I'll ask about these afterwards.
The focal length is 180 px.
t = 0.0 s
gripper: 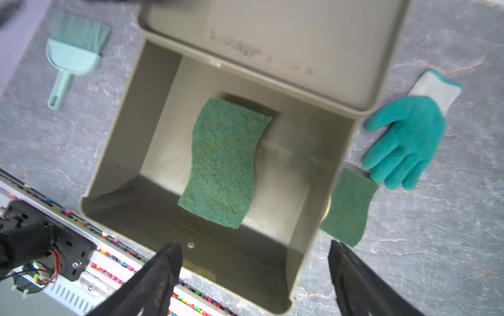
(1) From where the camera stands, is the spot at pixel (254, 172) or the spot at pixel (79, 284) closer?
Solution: The spot at pixel (254, 172)
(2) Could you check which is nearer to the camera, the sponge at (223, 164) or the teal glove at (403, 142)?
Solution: The sponge
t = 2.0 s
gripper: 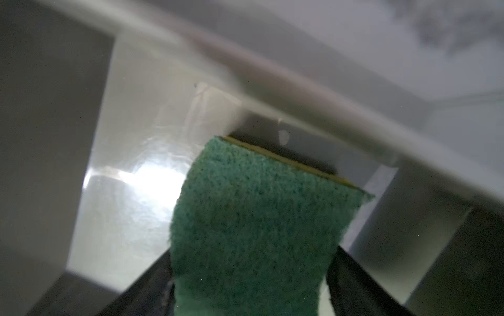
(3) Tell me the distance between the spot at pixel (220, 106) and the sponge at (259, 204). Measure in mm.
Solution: Around 45 millimeters
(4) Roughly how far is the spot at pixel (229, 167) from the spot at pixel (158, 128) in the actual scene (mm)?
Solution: Around 45 millimeters
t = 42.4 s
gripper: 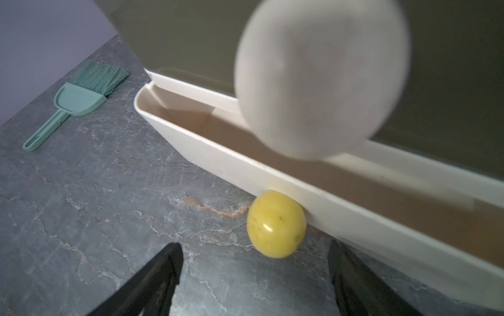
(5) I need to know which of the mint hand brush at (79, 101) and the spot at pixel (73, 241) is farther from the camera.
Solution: The mint hand brush at (79, 101)
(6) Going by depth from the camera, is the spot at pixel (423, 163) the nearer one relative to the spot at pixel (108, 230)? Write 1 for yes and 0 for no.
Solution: 1
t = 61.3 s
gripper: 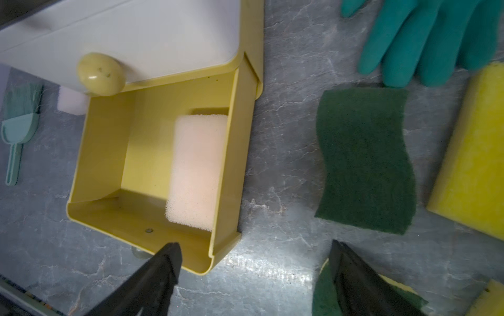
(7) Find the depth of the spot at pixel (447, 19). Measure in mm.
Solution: Around 143 millimeters
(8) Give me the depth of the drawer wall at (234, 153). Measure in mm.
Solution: Around 166 millimeters
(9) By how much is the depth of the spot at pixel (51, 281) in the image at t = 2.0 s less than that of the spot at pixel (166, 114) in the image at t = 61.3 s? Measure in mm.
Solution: 151 millimeters
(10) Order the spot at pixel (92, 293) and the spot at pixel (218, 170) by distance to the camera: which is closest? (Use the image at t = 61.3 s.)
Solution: The spot at pixel (218, 170)
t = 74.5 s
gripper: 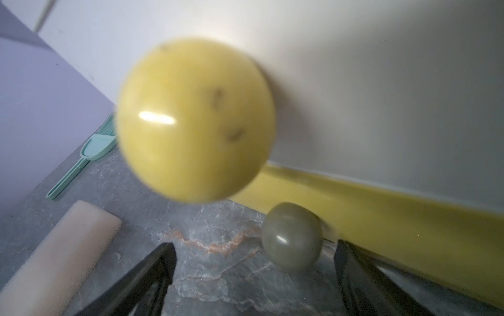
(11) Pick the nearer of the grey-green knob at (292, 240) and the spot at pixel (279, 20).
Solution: The spot at pixel (279, 20)
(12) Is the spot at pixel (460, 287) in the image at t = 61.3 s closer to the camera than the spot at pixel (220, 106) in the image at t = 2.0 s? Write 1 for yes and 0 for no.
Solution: 0
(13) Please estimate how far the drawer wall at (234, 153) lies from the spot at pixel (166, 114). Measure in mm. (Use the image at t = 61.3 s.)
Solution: Around 141 millimeters
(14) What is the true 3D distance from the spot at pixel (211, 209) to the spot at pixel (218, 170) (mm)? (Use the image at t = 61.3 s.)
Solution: Around 37 millimeters
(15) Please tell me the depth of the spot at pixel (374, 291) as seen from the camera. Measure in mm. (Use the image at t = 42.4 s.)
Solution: Around 66 millimeters
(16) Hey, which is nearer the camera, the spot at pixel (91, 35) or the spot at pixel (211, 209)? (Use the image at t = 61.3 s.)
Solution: The spot at pixel (91, 35)
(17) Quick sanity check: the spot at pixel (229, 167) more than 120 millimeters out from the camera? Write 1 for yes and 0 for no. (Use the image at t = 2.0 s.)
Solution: 0
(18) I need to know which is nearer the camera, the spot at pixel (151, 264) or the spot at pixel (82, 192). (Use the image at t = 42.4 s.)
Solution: The spot at pixel (151, 264)
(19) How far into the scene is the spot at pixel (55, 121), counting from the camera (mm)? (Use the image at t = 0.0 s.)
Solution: Around 369 millimeters
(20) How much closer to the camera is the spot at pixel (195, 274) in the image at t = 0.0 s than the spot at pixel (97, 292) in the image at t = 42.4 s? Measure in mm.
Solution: 37 millimeters
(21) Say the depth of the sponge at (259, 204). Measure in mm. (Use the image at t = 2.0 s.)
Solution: Around 67 millimeters
